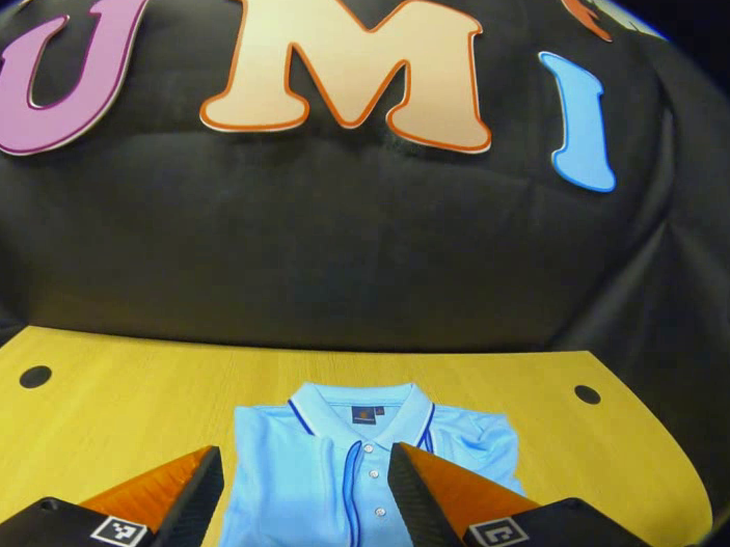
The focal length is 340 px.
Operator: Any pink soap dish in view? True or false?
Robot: false
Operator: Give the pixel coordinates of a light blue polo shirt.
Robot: <321, 517>
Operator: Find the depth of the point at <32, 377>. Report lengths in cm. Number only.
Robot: 25.4
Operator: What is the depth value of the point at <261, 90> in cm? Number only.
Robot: 29.6
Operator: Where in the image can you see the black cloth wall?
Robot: <291, 249>
